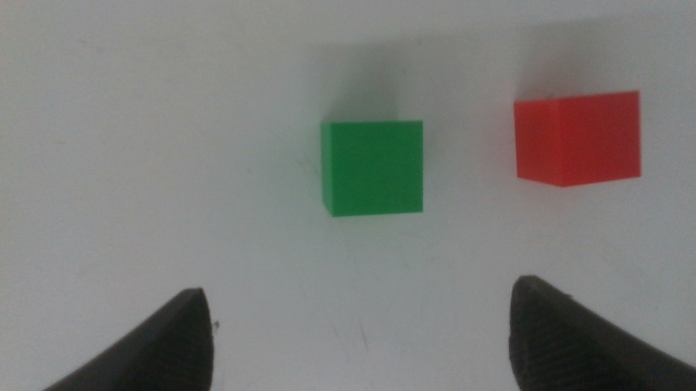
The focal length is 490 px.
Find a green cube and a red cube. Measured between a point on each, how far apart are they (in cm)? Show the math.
Green cube: at (371, 150), depth ~ 25.2 cm
Red cube: at (579, 130), depth ~ 25.5 cm
Difference across the image ~ 10.8 cm
Depth difference = 25.5 - 25.2 = 0.3 cm
Distance = sqrt(difference across the image**2 + depth difference**2) = sqrt(10.8**2 + 0.3**2) = 10.8 cm
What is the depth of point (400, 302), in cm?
31.3
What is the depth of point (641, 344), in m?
0.085
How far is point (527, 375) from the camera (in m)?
0.110
